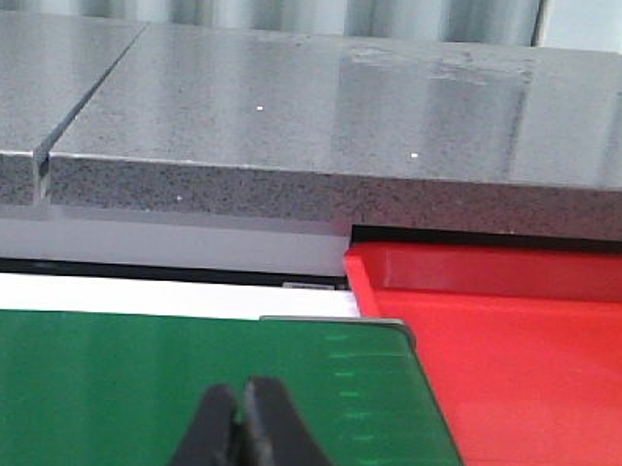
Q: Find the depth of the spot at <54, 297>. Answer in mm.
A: 528
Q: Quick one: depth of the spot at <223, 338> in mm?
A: 370
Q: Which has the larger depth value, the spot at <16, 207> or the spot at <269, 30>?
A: spot at <269, 30>
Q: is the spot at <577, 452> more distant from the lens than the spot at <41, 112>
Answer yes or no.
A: no
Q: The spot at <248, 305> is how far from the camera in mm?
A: 545
